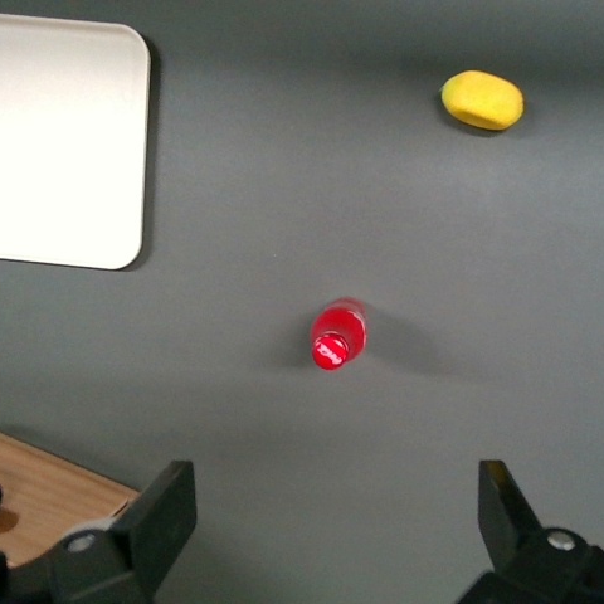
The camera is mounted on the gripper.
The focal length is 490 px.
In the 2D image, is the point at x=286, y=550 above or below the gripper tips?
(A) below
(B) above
(A)
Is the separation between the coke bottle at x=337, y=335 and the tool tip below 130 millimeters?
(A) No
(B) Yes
(A)
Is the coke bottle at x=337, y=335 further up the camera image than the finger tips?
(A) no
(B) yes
(B)
